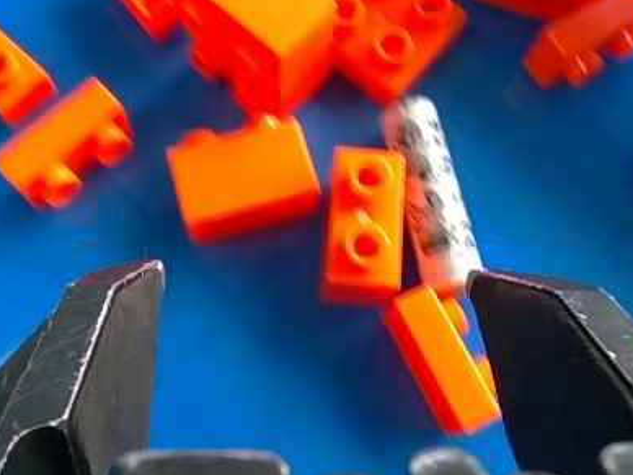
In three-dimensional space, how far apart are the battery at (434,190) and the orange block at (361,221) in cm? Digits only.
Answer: 2.1
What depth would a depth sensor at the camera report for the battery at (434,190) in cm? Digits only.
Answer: 14.9
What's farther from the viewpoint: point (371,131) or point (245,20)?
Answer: point (371,131)
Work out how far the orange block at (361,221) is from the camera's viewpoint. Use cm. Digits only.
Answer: 13.9
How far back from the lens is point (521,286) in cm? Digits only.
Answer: 9.0
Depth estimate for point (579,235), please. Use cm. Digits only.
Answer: 16.3
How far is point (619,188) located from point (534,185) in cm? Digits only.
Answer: 2.2
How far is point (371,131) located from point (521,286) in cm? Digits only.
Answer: 8.5
